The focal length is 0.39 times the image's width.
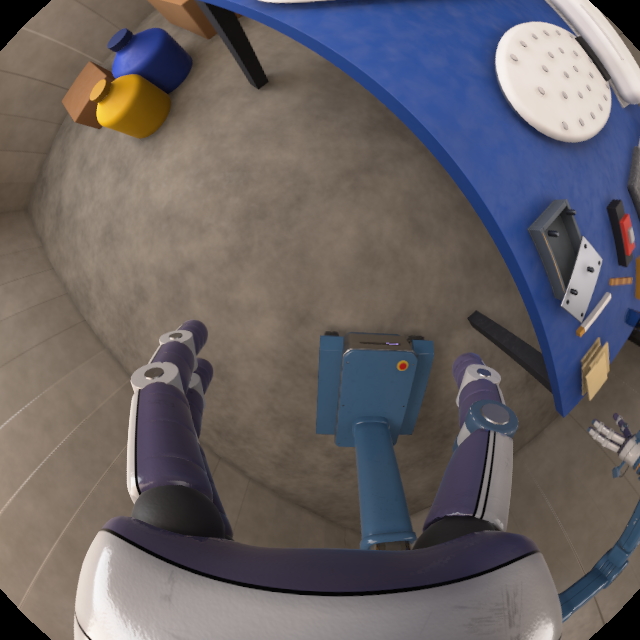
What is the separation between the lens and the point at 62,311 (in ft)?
3.793

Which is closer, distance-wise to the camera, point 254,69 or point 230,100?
point 254,69

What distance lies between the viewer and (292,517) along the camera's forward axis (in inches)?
65.42

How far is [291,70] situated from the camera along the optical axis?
81.0cm

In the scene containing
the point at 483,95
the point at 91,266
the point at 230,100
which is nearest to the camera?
the point at 483,95

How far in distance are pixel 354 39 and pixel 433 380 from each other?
149.6 centimetres

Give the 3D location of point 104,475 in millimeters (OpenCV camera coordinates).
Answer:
(-1205, 870, 841)

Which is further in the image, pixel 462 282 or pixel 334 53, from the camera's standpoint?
pixel 462 282

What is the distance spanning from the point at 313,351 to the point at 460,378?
3.922 feet

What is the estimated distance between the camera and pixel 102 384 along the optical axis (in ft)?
3.943

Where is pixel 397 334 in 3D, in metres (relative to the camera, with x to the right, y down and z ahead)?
(0.378, 0.071, 1.187)

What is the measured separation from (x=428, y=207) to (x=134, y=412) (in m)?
1.251

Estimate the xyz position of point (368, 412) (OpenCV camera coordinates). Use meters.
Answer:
(0.221, 0.422, 1.082)

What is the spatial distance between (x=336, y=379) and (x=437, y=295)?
2.121ft

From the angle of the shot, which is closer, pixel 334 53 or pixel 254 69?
pixel 334 53

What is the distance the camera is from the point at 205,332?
12.1cm

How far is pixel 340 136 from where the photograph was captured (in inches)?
36.96

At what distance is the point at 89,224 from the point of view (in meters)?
1.093

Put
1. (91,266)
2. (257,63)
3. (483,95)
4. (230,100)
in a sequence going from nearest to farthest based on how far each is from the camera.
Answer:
1. (483,95)
2. (257,63)
3. (230,100)
4. (91,266)

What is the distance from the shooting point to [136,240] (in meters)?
1.131

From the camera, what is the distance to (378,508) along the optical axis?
63.0cm

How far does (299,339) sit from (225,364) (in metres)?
0.467

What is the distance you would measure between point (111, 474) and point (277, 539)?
1.275m
